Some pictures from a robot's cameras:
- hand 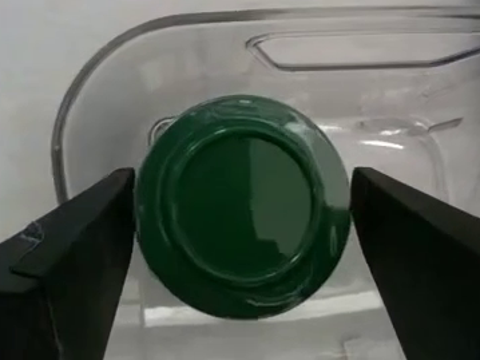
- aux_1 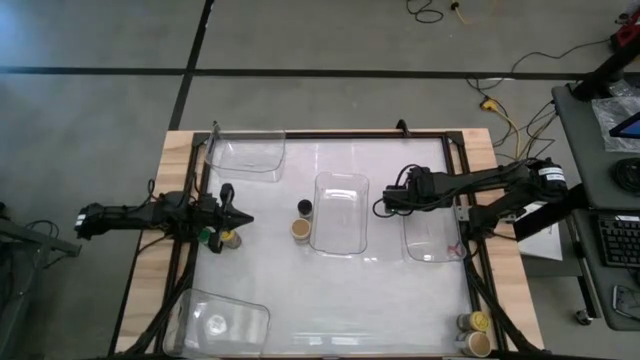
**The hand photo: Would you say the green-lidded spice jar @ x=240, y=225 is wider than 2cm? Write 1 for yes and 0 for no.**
1

